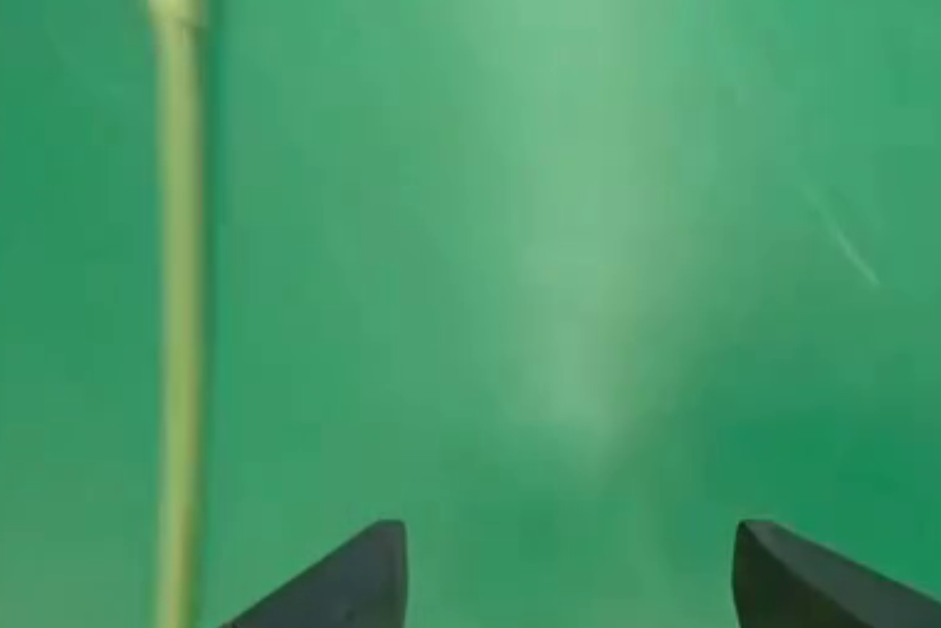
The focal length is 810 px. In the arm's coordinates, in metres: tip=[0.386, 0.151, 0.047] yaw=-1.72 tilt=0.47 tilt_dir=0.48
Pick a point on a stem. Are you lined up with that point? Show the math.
Stem: at (174, 310)
Going straight down, the gripper lands at: (638, 527)
Error right in the picture ≈ -0.100 m
Error up in the picture ≈ 0.045 m
Picture right, in the arm's axes = (cos(yaw), sin(yaw)) = (cos(-1.72), sin(-1.72)) = (-0.149, -0.989)
Picture up, in the arm's axes = (-sin(yaw), cos(yaw)) = (0.989, -0.149)
Move = error right * picture right + error up * picture up = -0.100 * (-0.149, -0.989) + 0.045 * (0.989, -0.149) = (0.059, 0.092) m
Target = tip + move = (0.386, 0.151) + (0.059, 0.092) = (0.445, 0.243) m
Distance to move = sqrt(0.059^2 + 0.092^2) = 0.109 m
Lined up (within 0.02 m)? 0.109 >= 0.02, so no
